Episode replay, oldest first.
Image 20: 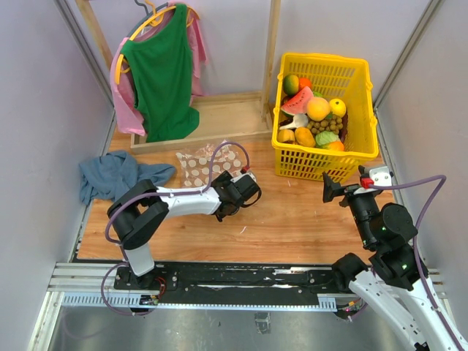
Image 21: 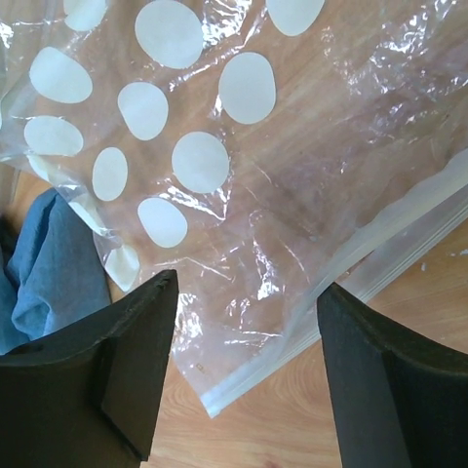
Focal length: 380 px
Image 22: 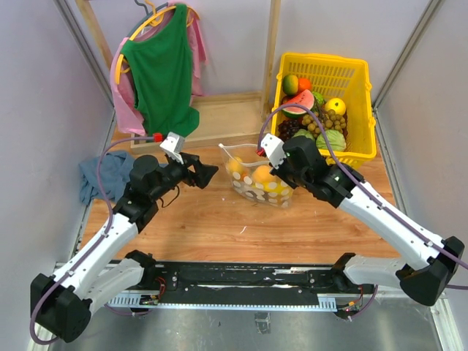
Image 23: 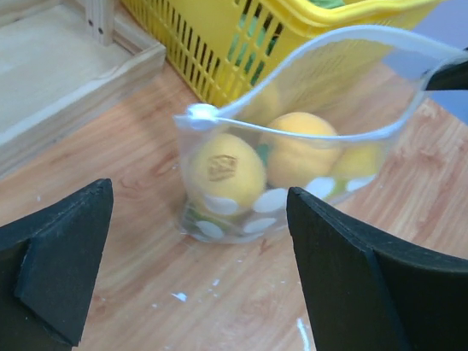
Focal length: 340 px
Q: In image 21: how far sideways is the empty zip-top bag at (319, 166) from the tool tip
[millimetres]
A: right by 29
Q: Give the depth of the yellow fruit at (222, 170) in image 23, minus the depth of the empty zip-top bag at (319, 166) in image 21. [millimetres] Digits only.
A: 79
